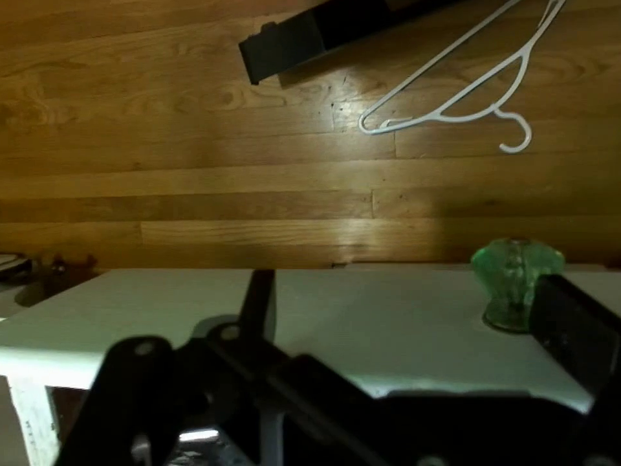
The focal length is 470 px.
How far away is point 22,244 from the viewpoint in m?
1.209

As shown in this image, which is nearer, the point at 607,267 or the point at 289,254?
the point at 607,267

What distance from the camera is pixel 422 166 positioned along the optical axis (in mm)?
907

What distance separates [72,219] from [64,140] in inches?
7.31

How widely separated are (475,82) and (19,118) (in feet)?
3.339

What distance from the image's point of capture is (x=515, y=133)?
2.793 feet

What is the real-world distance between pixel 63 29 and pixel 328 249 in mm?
750

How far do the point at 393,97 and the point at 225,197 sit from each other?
0.407 meters

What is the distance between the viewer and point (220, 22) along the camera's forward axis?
0.942m

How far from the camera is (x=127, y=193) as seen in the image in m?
1.089

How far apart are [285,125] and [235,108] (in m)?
0.112

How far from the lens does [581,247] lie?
0.863 m

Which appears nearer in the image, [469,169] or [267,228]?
[469,169]

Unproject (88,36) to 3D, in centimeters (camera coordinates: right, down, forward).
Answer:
(-47.7, -42.3, 102.6)

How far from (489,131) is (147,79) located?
701mm

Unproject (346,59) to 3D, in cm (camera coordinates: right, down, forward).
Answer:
(6.8, -32.7, 89.9)

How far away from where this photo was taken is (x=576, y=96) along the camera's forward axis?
0.813 m

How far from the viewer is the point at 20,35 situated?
107.2cm

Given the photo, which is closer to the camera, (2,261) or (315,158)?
(315,158)

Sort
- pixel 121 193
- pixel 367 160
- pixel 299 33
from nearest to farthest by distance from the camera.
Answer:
pixel 299 33
pixel 367 160
pixel 121 193

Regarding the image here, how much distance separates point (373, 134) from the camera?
91.8 centimetres

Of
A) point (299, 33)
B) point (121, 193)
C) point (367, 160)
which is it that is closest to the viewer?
point (299, 33)

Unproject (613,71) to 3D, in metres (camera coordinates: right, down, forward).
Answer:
(0.504, -0.268, 0.790)
